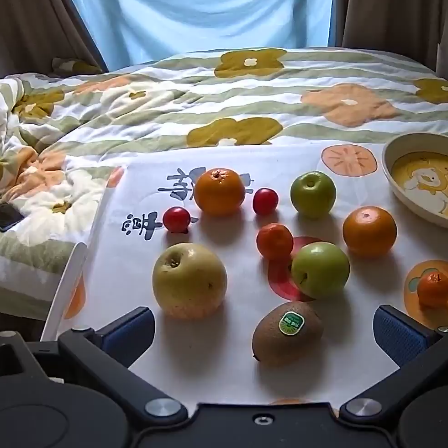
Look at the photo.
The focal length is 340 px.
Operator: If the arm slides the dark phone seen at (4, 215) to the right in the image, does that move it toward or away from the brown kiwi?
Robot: Toward
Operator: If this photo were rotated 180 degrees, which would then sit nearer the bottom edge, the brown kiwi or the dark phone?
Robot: The dark phone
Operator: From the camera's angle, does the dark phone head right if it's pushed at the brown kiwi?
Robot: Yes
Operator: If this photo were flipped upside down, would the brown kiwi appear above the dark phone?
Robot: Yes
